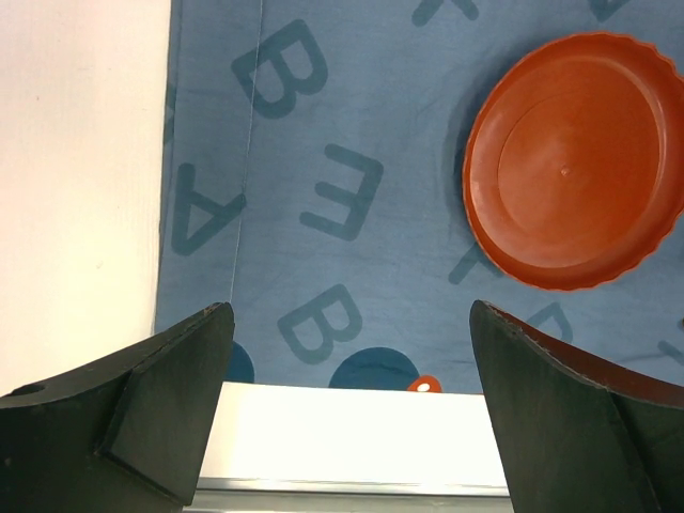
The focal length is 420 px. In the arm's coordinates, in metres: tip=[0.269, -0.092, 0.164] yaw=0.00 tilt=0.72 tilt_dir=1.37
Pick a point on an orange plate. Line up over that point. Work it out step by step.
Orange plate: at (573, 166)
Where the gripper would land: (318, 249)
Offset right in the image ≈ 0.186 m
Offset up in the image ≈ 0.057 m
Image right, in the arm's axes = (cos(yaw), sin(yaw)) = (cos(0.00), sin(0.00)) = (1.000, 0.000)
Image up, in the arm's axes = (-sin(yaw), cos(yaw)) = (0.000, 1.000)
Move = offset right × image right + offset up × image up = 0.186 × (1.000, 0.000) + 0.057 × (0.000, 1.000) = (0.186, 0.057) m
Goal = tip + move = (0.269, -0.092) + (0.186, 0.057) = (0.455, -0.035) m
Length of the move = √(0.186² + 0.057²) = 0.195 m
Lined up before the move (within 0.02 m)? 0.195 ≥ 0.02, so no
